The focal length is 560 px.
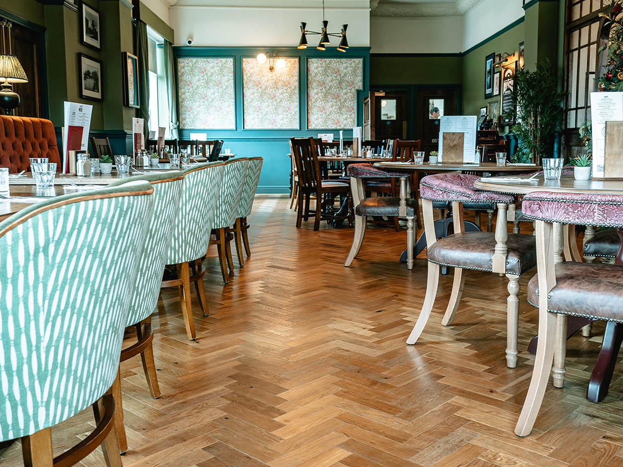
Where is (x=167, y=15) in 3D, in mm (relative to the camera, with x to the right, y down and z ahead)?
(-2682, -4074, 10316)

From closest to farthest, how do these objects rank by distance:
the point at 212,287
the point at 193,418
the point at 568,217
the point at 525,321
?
the point at 568,217 → the point at 193,418 → the point at 525,321 → the point at 212,287

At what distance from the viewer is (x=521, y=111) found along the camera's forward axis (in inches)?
289

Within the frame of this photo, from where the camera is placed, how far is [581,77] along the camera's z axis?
666cm

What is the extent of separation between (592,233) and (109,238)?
2399 mm

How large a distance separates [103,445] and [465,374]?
1403mm

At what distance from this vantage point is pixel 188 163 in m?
5.23

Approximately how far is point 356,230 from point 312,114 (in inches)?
267

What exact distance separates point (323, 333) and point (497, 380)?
90cm

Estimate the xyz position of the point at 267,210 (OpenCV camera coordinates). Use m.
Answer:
(-0.67, -0.36, 8.52)

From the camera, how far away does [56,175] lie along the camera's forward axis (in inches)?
129

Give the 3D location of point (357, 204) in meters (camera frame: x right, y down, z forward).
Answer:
(0.35, -0.23, 4.30)

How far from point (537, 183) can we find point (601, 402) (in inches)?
32.6

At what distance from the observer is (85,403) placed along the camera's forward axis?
1.10m

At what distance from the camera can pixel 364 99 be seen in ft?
34.7

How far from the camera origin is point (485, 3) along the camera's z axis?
32.7 ft

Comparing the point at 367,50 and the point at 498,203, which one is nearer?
the point at 498,203

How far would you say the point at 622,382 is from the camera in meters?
2.15

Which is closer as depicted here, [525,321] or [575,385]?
[575,385]

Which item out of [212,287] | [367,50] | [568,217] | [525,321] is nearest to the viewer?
[568,217]

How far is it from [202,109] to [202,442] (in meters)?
9.59

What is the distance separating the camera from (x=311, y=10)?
34.4 feet

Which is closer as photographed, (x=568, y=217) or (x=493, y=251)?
(x=568, y=217)
